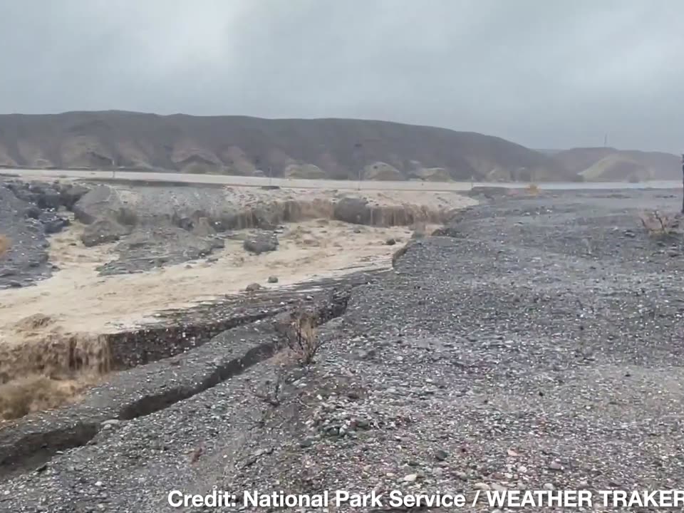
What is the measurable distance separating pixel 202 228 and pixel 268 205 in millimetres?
3089

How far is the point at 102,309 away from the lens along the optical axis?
38.5 ft

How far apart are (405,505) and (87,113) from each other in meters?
62.6

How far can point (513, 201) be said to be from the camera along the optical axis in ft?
74.2

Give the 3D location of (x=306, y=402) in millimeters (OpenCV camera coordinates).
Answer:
(-278, 1125, 5298)

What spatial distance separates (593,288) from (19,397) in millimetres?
7299

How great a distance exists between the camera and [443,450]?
4.31 metres

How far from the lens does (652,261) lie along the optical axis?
34.7 feet

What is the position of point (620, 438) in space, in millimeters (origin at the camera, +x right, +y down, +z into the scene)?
(1792, 1172, 4557)

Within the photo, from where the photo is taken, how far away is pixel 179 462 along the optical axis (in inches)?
232

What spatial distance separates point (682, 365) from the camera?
6.55 meters

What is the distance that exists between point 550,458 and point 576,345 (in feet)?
10.0

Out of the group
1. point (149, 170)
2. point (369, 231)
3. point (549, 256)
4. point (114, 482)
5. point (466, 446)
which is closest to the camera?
point (466, 446)

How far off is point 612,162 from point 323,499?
2579 inches

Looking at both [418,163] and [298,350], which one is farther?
[418,163]

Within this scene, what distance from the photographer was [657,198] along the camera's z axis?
2191 cm

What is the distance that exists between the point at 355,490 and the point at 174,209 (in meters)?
18.4

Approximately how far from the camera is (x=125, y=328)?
10.1 metres

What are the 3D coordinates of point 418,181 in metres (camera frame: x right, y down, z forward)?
(3.87, -3.82, 35.35)

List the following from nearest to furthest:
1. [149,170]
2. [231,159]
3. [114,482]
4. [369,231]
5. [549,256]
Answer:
[114,482] → [549,256] → [369,231] → [149,170] → [231,159]

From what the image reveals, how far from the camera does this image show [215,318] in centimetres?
1038

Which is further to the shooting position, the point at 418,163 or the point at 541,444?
the point at 418,163

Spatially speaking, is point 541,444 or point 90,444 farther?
point 90,444
